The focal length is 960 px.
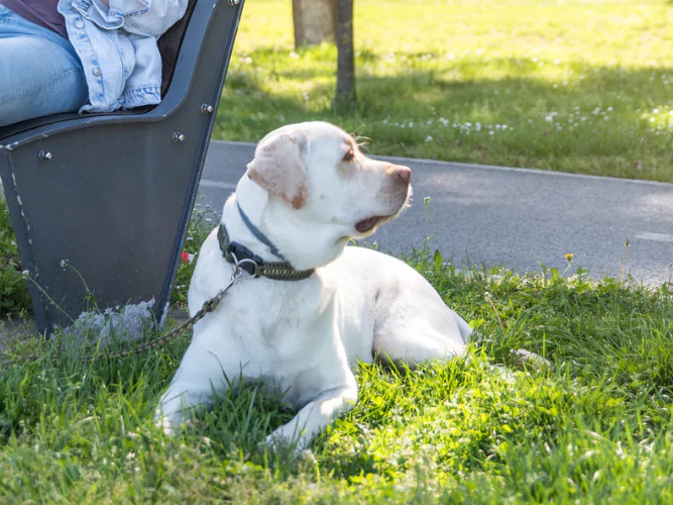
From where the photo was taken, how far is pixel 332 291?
9.69ft

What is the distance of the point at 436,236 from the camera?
19.0 ft

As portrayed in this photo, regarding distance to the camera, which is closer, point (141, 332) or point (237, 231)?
point (237, 231)

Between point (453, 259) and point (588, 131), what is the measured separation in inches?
166

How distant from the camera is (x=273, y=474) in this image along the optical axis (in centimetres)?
256

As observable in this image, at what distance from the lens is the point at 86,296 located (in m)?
3.48

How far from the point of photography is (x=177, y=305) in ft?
13.8

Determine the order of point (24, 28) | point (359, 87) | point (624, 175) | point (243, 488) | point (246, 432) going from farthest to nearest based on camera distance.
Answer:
point (359, 87)
point (624, 175)
point (24, 28)
point (246, 432)
point (243, 488)

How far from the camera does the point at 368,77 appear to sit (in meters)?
13.5

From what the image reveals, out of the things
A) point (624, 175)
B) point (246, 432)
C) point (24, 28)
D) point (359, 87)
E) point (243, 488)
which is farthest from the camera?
point (359, 87)

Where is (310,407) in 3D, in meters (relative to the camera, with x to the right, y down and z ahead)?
(-0.08, 0.45, 2.80)

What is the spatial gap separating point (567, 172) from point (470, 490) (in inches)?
236

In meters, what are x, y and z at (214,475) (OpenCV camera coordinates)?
(-0.31, 0.57, 2.43)

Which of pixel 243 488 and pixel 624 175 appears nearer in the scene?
pixel 243 488

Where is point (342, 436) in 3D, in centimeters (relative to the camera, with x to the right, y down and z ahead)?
(2, 54, 280)

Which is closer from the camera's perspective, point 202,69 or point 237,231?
point 237,231

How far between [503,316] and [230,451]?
68.6 inches

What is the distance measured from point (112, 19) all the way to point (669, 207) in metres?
4.41

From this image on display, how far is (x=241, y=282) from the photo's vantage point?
284cm

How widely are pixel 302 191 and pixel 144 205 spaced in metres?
1.12

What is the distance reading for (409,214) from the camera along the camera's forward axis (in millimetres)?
6450

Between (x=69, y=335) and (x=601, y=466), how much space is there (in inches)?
73.2

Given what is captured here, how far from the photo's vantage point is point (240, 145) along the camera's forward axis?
9224mm
